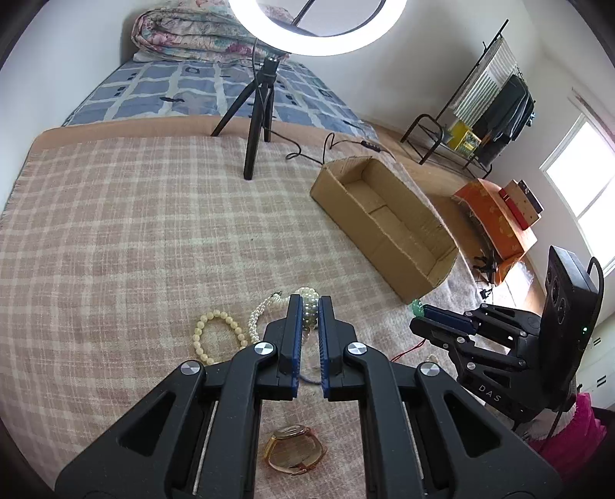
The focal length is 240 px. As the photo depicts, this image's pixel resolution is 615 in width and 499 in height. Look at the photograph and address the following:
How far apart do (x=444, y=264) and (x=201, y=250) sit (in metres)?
0.385

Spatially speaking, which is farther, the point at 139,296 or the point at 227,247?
the point at 227,247

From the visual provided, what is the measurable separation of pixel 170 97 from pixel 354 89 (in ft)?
5.102

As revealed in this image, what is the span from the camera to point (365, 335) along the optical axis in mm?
283

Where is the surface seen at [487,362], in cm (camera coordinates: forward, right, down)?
(12.3, 13.5, 9.1)

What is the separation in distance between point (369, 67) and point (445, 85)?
0.883m

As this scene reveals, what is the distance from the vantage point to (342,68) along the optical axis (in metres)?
1.375

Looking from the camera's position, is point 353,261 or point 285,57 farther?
point 285,57

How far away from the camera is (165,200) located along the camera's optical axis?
10.96 inches

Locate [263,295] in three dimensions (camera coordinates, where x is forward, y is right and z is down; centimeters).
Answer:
(26.4, -5.1, 6.1)

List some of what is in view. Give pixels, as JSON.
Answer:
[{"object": "brown watch", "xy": [294, 453]}, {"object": "white twisted pearl necklace", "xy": [309, 307]}]

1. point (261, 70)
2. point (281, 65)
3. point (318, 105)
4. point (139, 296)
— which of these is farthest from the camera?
point (281, 65)

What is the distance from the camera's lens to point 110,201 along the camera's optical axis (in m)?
0.238

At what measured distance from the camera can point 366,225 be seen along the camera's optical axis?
332 millimetres

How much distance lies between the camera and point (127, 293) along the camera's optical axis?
7.62 inches

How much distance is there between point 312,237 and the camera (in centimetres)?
34.4

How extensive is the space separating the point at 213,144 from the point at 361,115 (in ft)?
5.918

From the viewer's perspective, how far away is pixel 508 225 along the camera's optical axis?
3.931ft
